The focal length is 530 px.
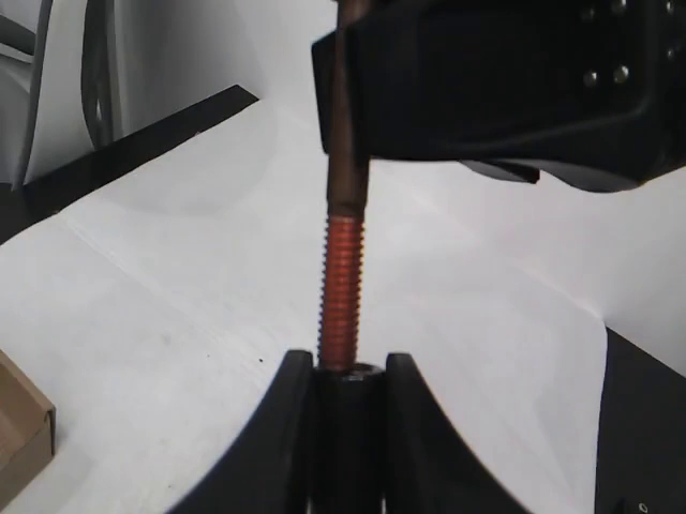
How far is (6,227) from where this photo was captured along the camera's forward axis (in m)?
0.461

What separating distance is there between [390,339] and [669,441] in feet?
0.827

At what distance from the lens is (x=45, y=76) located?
514mm

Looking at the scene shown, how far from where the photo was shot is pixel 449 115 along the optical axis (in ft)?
0.303

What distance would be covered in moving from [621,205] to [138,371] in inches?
17.99

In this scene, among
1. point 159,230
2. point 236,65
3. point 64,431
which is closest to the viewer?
point 64,431

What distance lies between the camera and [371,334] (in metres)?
0.461

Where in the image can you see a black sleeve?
(348, 421)

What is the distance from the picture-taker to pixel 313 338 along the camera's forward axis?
437 mm

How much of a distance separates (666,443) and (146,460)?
41.5 centimetres

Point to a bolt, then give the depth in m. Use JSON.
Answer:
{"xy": [341, 290], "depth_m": 0.103}

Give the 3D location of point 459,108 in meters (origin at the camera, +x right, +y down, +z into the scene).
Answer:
(0.020, -0.022, 0.092)

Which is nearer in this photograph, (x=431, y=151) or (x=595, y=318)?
(x=431, y=151)

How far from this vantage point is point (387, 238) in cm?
57.7

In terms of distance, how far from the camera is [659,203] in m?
0.502

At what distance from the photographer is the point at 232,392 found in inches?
14.86

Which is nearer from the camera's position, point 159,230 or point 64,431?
point 64,431

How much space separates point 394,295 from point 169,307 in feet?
0.674

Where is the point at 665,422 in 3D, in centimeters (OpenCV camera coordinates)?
(28.4, 16.6, 47.1)
